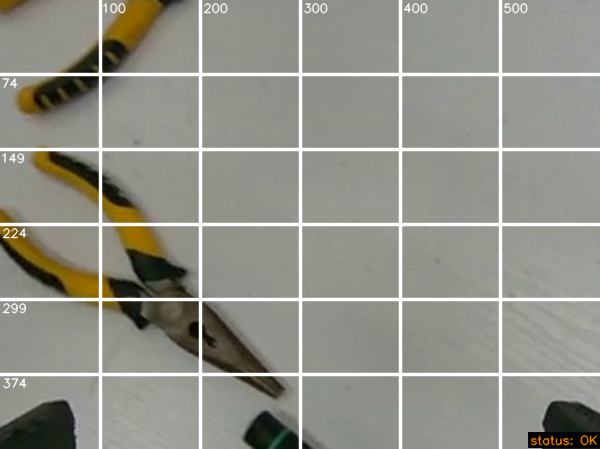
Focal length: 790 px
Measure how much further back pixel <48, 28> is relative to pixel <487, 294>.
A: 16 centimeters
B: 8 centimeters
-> B: 8 centimeters
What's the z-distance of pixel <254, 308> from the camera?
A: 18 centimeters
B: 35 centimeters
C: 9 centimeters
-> B: 35 centimeters
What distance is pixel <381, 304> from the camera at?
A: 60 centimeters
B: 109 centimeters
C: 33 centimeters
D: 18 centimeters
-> C: 33 centimeters
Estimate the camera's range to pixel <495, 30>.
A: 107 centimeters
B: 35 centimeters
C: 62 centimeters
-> B: 35 centimeters
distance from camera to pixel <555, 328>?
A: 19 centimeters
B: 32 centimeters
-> B: 32 centimeters
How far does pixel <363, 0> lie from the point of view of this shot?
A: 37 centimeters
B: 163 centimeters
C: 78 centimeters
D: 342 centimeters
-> A: 37 centimeters
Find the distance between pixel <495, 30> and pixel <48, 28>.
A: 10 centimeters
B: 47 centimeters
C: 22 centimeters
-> C: 22 centimeters
